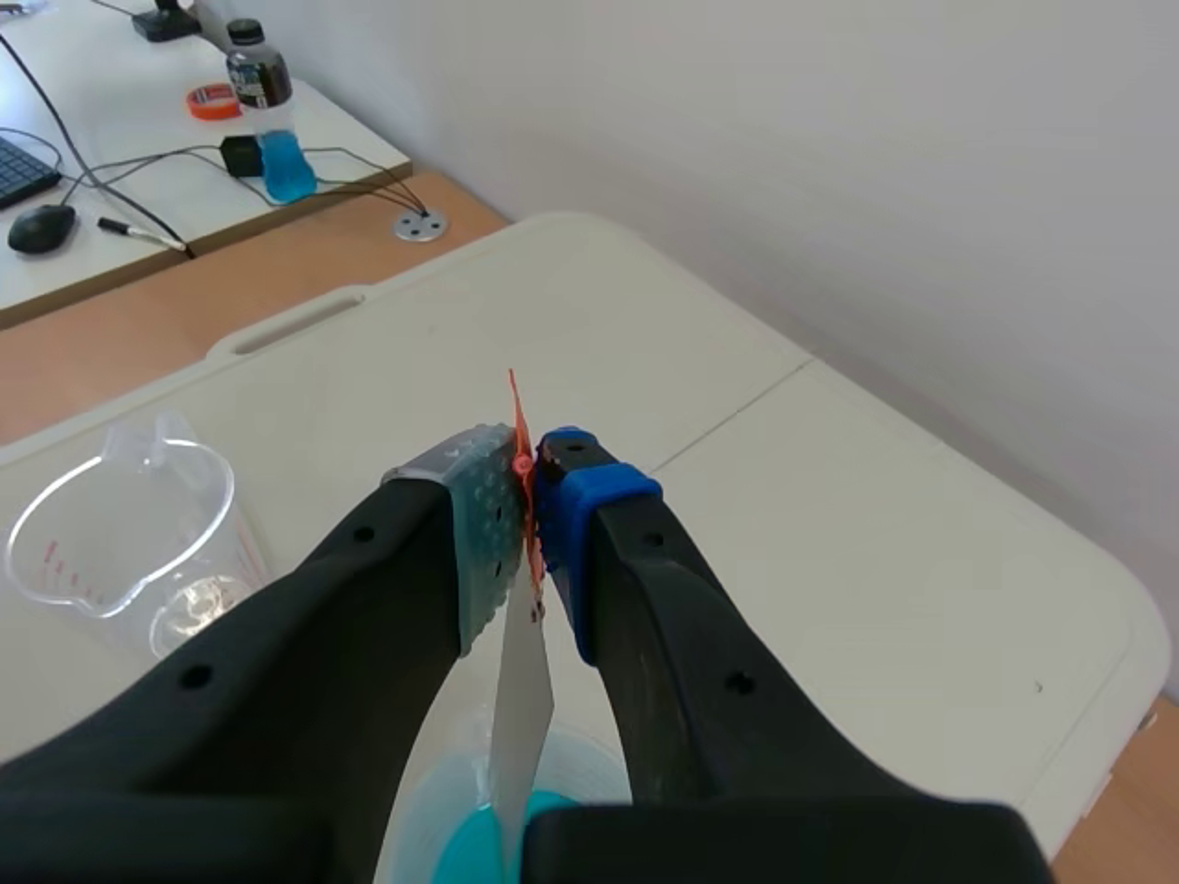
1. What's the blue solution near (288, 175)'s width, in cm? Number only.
5.9
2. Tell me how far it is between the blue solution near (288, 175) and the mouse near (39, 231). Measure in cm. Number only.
30.9
